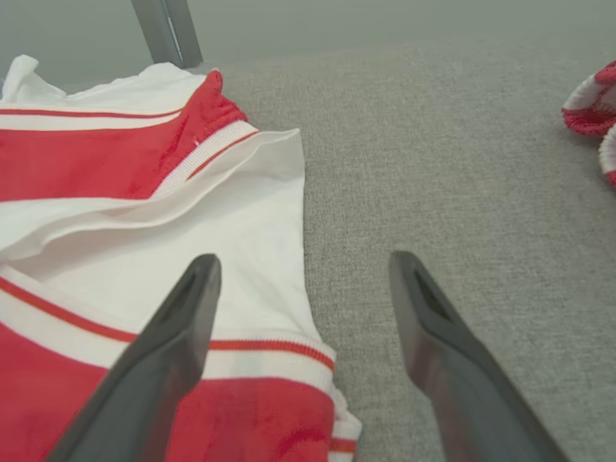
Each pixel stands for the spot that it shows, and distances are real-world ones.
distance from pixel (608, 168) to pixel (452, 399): 162 millimetres
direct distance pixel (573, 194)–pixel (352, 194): 94 millimetres
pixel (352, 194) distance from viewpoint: 197 millimetres
